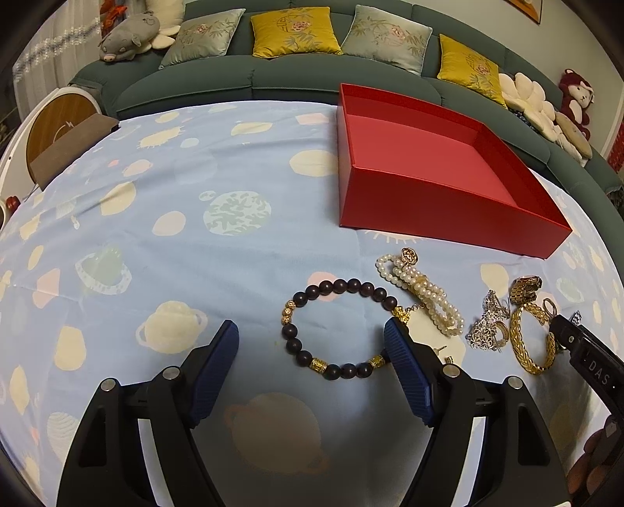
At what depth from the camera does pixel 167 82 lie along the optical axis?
64.1 cm

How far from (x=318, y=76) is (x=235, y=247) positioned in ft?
2.66

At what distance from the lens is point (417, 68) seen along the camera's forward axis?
2.673 ft

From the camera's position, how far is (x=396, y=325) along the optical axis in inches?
4.16

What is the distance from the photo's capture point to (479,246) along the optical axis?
16.8 centimetres

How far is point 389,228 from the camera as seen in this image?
0.533ft

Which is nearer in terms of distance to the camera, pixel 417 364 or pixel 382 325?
pixel 417 364

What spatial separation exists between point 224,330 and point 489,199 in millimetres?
178

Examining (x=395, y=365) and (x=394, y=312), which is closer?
(x=395, y=365)

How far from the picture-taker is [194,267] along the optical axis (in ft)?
0.46

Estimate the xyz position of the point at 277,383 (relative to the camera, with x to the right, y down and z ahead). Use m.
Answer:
(-0.017, 0.058, 0.105)

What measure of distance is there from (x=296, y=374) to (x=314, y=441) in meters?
0.04

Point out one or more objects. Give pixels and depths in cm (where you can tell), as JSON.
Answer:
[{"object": "empty red box", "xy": [429, 156], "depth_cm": 25.0}, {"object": "gold bangle", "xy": [532, 339]}, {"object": "green sofa", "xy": [273, 74], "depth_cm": 65.6}, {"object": "light blue planet-print cloth", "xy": [176, 234], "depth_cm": 15.4}, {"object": "pearl bracelet", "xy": [423, 296]}]

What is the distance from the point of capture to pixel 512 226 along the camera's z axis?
143 millimetres

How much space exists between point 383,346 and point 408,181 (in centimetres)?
9.4

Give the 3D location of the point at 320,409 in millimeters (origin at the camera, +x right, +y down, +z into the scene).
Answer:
(3, 69, 99)

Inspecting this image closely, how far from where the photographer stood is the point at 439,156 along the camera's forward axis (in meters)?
0.26

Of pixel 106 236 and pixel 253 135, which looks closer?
pixel 106 236
